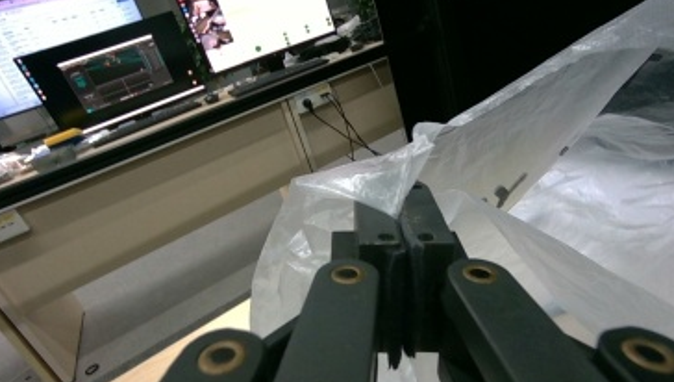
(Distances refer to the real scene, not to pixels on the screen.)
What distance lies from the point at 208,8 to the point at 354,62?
0.680 m

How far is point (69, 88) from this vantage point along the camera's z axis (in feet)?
5.422

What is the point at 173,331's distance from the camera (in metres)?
1.695

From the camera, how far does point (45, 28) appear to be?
385.9 cm

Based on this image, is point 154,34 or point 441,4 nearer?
point 441,4

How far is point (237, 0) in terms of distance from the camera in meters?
1.725

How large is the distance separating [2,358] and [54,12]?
337.8 centimetres

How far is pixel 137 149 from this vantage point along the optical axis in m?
1.127

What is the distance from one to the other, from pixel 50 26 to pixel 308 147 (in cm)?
357.6

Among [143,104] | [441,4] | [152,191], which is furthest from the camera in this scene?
[143,104]

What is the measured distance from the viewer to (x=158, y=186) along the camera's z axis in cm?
156.1

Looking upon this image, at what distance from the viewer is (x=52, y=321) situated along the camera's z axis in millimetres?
1664

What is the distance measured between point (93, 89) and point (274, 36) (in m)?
0.789

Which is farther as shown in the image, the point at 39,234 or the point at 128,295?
the point at 128,295

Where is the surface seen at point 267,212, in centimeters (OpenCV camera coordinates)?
(-42.2, 13.0, 249.1)

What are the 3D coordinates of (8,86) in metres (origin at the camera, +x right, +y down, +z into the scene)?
(-3.058, -0.977, 3.842)

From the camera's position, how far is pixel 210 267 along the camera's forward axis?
208.8 centimetres
